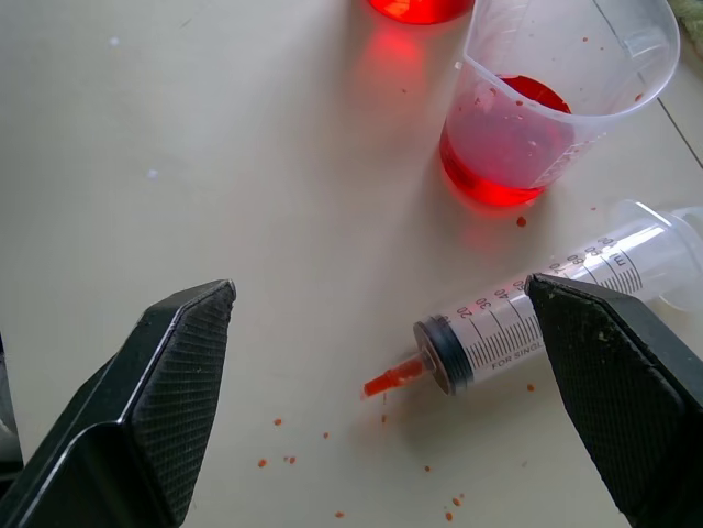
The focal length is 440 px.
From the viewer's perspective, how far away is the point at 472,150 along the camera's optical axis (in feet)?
0.695

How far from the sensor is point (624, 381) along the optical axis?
0.067 meters

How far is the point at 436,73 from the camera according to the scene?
10.57 inches

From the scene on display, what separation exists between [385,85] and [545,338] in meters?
0.215

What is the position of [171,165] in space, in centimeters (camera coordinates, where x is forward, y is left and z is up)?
(25.4, 10.4, 5.8)

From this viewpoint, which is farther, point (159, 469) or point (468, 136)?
point (468, 136)

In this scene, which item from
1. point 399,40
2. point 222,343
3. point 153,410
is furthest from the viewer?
point 399,40

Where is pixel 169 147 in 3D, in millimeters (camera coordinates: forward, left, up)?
(257, 106, 69)

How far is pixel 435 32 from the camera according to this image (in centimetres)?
27.7

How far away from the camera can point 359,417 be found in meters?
0.215

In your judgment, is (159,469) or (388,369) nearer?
(159,469)

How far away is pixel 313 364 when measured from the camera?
0.728 feet

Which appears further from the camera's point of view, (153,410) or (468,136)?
(468,136)

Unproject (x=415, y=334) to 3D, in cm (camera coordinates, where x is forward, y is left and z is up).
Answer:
(21.2, -3.3, -3.5)

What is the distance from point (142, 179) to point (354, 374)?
0.541 ft

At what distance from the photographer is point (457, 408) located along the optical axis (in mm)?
213

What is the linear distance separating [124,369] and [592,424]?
7.8 cm

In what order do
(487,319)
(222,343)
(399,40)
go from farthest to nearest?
(399,40) > (487,319) > (222,343)

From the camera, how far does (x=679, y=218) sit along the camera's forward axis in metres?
0.236

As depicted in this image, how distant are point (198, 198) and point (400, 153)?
0.393 feet

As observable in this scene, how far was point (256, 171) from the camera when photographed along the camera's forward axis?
252 millimetres

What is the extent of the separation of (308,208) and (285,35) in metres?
0.122

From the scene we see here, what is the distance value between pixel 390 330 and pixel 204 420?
155 mm
